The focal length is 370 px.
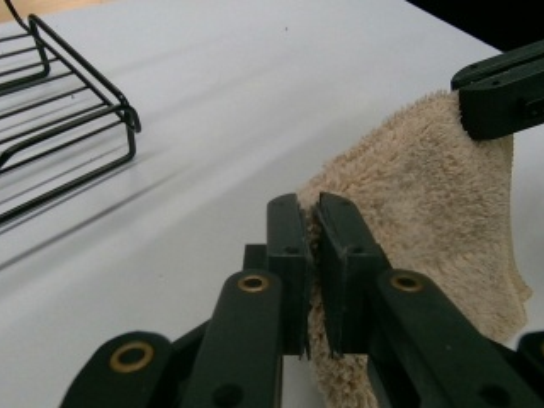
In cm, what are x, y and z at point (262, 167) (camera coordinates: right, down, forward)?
(-0.6, -2.4, 24.6)

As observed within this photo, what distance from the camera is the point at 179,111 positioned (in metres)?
0.268

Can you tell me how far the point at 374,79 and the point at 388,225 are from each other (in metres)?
0.256

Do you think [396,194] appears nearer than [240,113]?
Yes

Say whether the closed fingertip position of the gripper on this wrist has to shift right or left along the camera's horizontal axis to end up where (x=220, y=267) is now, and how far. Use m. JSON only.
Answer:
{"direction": "left", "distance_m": 0.037}

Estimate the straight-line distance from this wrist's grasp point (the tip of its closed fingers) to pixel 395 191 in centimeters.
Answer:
3.5

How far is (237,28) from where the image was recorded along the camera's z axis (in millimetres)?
354

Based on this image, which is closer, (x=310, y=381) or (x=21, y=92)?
(x=310, y=381)

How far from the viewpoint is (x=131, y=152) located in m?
0.227

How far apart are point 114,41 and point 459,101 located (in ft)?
0.922

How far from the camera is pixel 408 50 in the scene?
383 millimetres

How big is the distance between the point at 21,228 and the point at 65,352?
0.074 meters

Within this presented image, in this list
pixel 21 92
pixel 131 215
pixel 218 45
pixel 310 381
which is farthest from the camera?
pixel 218 45

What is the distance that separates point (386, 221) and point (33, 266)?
167 mm

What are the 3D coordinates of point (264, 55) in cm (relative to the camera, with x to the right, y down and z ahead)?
(-0.7, -13.4, 33.2)

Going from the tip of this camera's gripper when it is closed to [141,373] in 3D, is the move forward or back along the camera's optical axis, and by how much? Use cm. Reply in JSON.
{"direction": "back", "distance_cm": 6.0}

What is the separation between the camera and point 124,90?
27.2 cm

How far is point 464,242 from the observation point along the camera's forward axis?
0.139 m

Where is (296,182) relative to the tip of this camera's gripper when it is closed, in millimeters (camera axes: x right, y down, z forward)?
(7, -21, 128)

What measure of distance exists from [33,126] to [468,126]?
9.77 inches

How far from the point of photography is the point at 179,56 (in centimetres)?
31.0

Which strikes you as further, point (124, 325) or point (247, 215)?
point (247, 215)

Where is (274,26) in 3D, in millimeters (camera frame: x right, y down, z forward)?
(3, -178, 369)

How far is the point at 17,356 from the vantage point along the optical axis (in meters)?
0.155

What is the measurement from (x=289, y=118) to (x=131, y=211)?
0.453ft

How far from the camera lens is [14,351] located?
0.510ft

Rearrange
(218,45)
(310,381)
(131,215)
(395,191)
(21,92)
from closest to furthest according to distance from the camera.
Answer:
(395,191)
(310,381)
(131,215)
(21,92)
(218,45)
